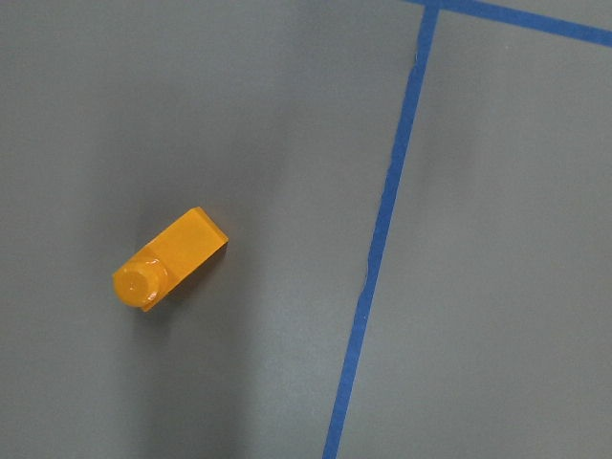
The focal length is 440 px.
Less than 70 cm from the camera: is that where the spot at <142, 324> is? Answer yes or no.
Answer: Yes
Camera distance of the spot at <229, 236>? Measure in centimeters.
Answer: About 30.7 cm.
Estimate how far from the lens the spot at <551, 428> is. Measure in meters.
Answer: It's 0.322 m away.
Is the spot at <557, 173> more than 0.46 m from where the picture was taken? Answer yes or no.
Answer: No
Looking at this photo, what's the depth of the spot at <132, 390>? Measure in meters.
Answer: I'd say 0.316 m.
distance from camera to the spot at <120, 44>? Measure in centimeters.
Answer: The depth is 29.4 cm.
